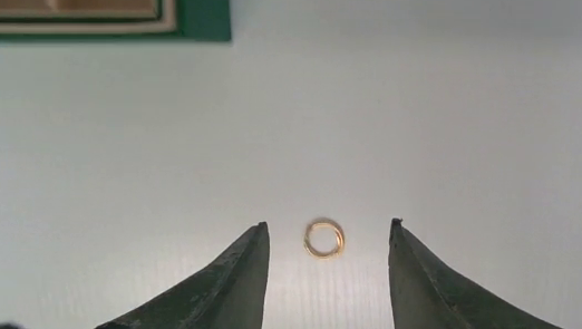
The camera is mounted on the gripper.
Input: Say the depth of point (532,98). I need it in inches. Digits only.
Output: 8.9
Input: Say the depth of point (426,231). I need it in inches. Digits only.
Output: 9.9
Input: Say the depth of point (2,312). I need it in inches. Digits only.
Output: 12.4
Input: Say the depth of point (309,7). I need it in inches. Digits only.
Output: 9.4
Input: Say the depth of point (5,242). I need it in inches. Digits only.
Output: 11.9
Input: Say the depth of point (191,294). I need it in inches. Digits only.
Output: 3.6
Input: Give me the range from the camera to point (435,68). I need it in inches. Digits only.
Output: 9.2
